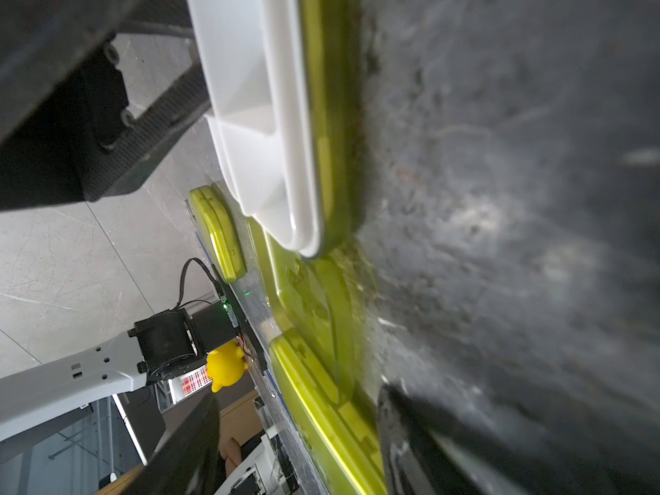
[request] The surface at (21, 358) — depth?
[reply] About 21.5 in from the camera.
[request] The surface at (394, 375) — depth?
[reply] About 3.6 in from the camera.
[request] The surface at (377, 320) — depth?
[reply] About 3.4 in from the camera.
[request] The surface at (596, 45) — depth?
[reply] About 1.2 in from the camera.
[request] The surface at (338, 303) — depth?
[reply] About 4.0 in from the camera.
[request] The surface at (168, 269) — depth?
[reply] About 25.8 in from the camera.
